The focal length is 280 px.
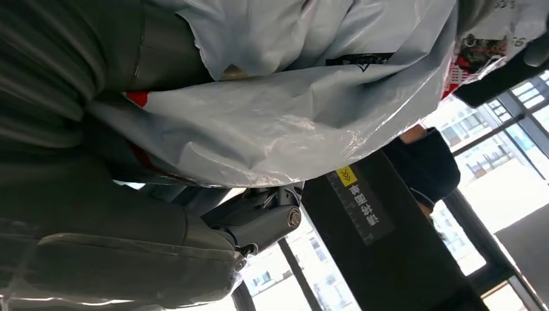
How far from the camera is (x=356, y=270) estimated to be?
0.373 m
